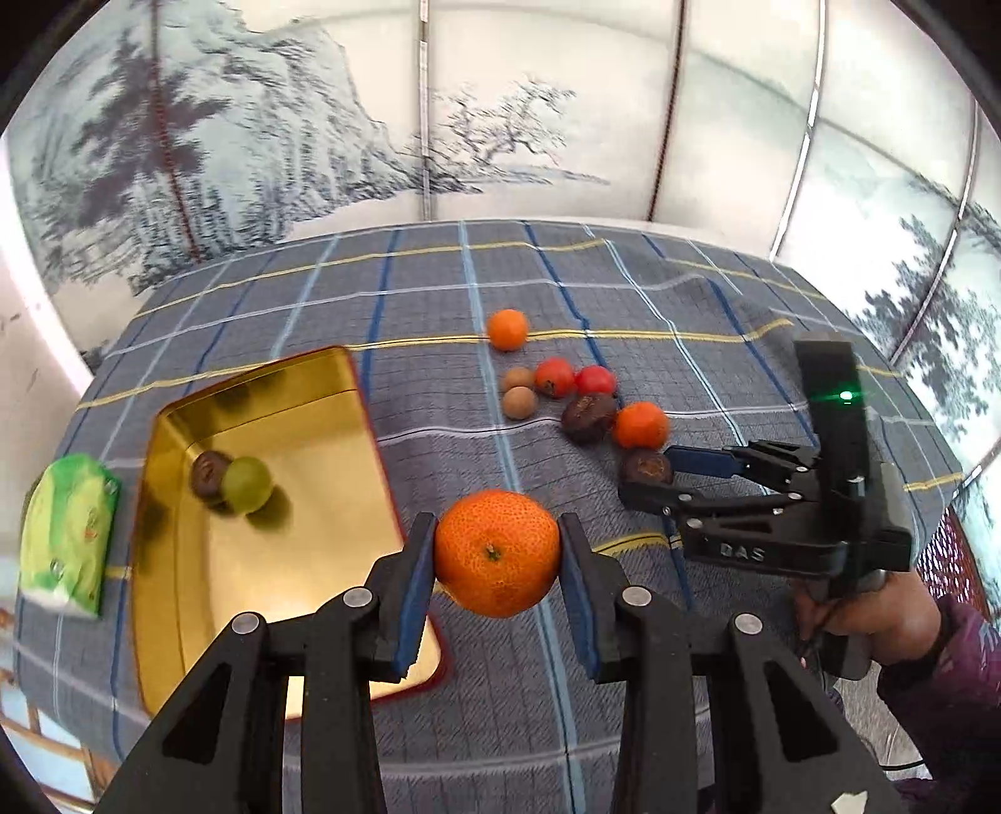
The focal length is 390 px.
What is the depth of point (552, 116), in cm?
55.3
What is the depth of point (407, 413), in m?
0.289
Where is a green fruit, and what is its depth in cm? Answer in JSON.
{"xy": [248, 484], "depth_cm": 20.9}
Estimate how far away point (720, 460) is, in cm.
22.6
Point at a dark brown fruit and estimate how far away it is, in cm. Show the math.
Pixel: (589, 416)
Edge pixels: (561, 418), (615, 418)
Size in pixels = 615 - 561 = 54 px
Real size ~ 3.9 cm
Depth = focal length * real size / size in pixels = 390 * 3.9 / 54 = 28.2 cm
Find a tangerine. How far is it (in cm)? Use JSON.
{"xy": [495, 541], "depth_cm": 10.0}
